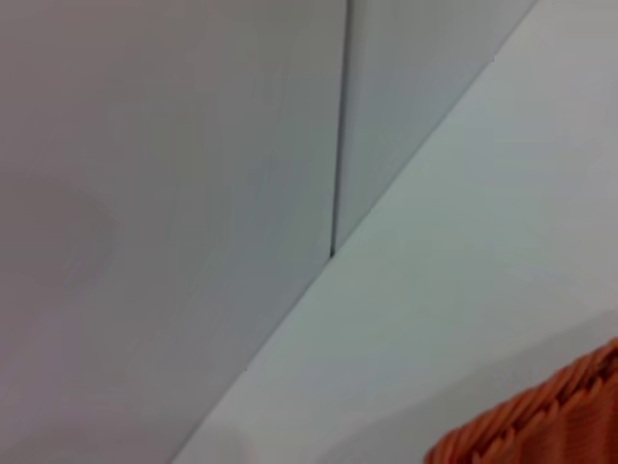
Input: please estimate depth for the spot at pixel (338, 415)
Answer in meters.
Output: 0.31 m
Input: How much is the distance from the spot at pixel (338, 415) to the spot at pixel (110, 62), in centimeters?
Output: 22 cm
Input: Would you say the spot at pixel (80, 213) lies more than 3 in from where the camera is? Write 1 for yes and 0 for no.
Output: 1
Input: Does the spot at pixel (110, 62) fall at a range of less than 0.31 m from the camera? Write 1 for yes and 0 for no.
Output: 1
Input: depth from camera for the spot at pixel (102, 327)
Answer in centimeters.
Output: 19 cm
